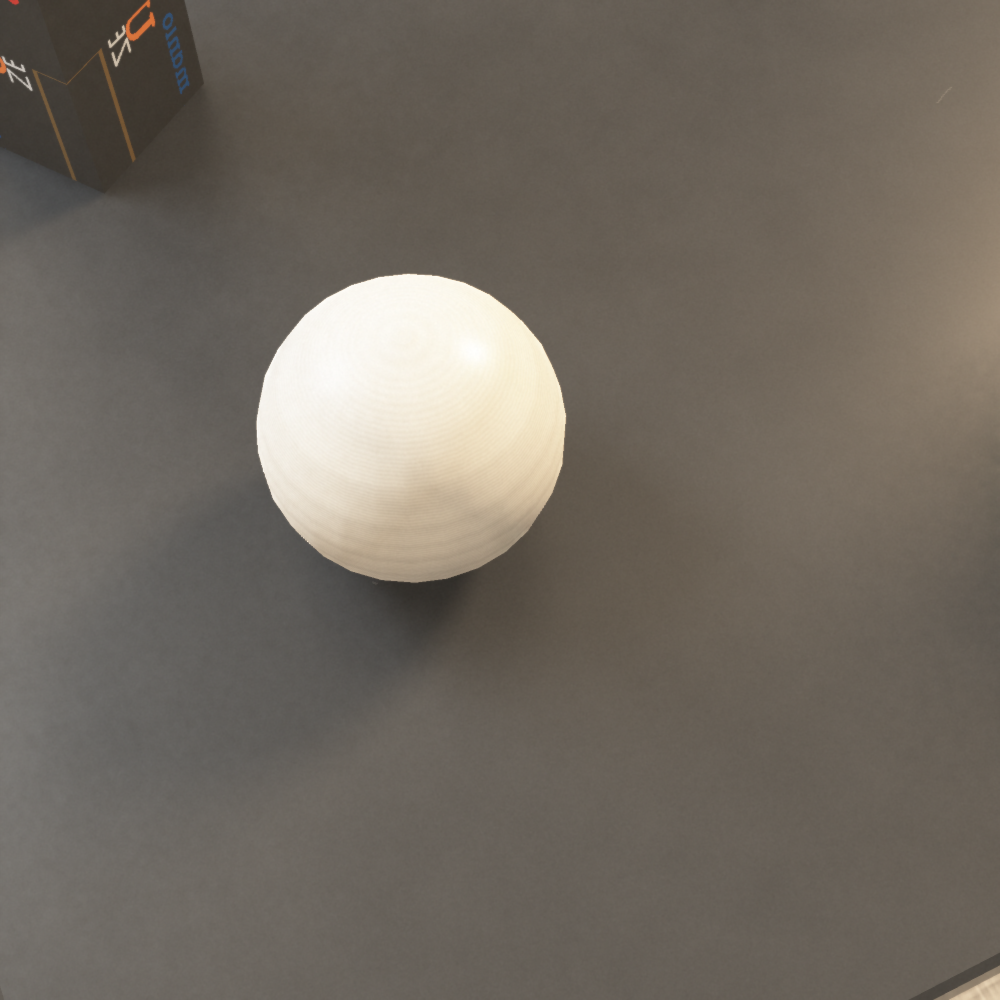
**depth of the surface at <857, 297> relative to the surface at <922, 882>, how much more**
Roughly 8 centimetres.

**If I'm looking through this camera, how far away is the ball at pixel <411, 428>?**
Roughly 28 centimetres.

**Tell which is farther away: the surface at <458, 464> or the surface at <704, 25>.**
The surface at <704, 25>.

